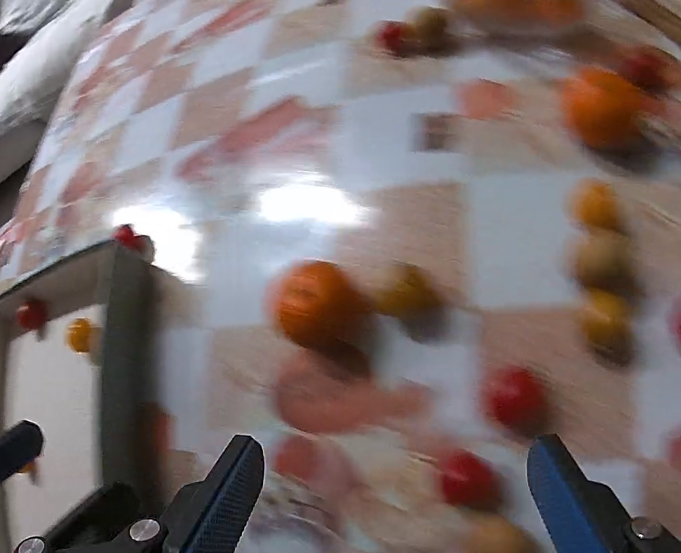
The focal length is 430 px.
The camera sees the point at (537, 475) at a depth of 9.4 cm.
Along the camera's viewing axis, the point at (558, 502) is 7.9 cm out.
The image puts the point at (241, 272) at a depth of 21.9 cm.
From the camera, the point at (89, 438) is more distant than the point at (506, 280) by 5.4 cm.
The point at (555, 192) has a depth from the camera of 17.3 cm.
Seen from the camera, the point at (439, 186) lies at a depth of 19.4 cm.
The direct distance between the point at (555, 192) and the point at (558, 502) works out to 13.8 cm.
